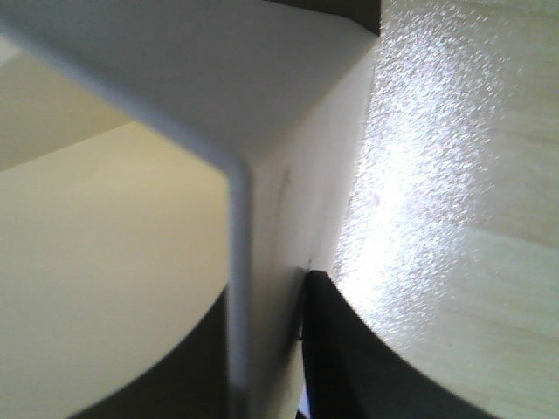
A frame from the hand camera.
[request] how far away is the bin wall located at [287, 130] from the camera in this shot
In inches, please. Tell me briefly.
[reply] Depth: 2.5 inches.
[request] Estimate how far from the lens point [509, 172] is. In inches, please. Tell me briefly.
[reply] 20.4 inches or so.
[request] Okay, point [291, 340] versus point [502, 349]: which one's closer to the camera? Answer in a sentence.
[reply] Point [291, 340] is nearer the lens.
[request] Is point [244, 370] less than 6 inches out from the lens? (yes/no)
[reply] Yes
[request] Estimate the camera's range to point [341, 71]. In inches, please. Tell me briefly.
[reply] About 4.1 inches from the camera.
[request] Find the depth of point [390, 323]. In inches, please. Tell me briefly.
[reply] About 24.6 inches from the camera.
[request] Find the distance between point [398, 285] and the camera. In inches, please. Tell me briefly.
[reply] Approximately 23.7 inches.
